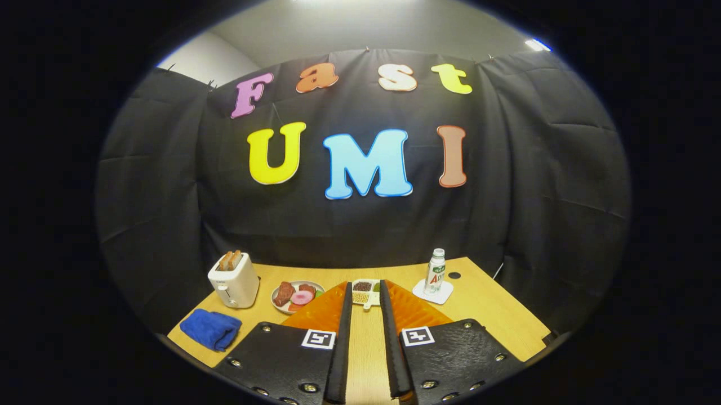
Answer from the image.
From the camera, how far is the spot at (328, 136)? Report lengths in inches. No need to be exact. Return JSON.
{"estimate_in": 25}

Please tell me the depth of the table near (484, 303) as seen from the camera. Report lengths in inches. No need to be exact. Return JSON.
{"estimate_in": 16}

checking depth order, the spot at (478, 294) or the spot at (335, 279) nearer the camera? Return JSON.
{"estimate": "spot at (478, 294)"}

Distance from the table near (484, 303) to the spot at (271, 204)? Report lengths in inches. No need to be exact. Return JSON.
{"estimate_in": 34}

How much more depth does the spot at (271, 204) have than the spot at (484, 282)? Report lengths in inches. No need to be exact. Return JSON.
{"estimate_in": 6}

